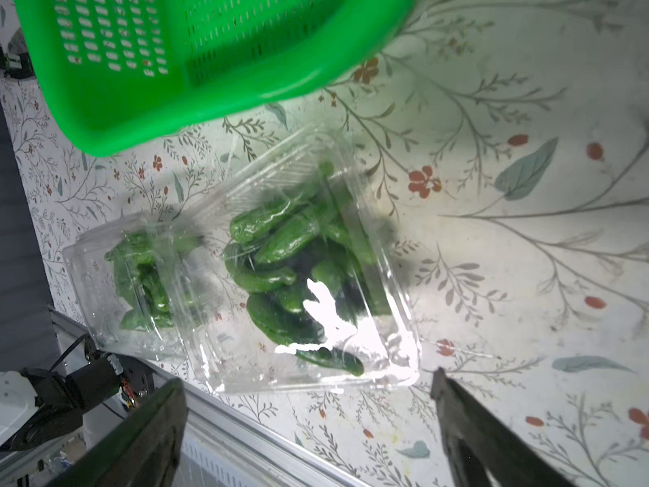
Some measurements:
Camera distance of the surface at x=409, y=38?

15.9 cm

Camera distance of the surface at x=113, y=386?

42.9 cm

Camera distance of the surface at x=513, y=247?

15.9 cm

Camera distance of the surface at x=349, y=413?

24.3 cm

